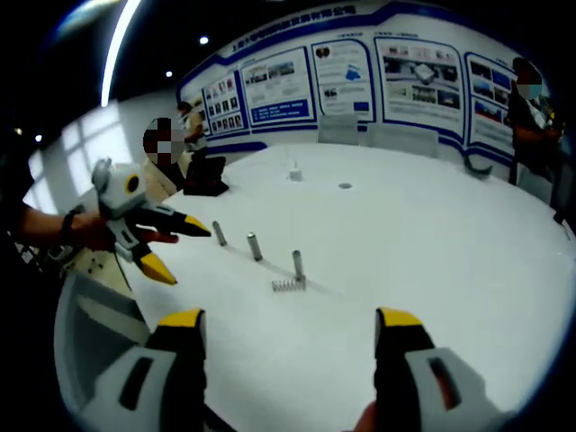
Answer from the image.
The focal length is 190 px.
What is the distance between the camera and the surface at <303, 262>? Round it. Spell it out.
Thirty-two centimetres
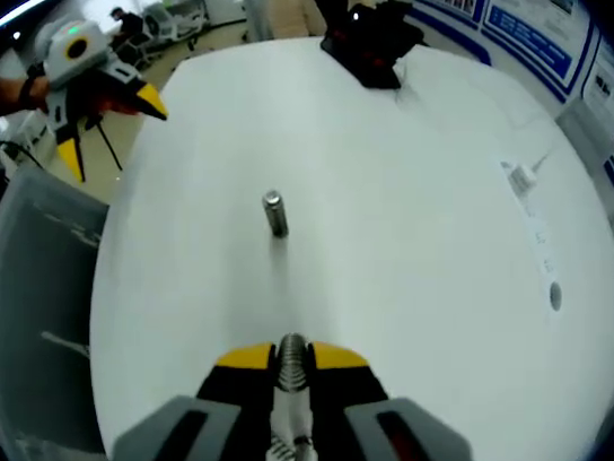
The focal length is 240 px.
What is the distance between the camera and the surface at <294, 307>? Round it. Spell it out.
Nineteen centimetres
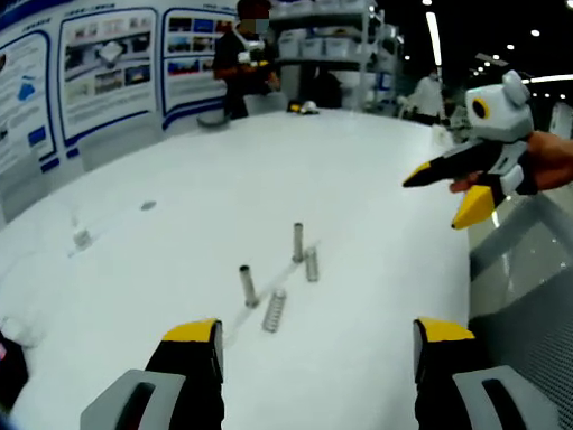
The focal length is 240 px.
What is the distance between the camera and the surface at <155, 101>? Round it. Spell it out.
One hundred seventy-six centimetres
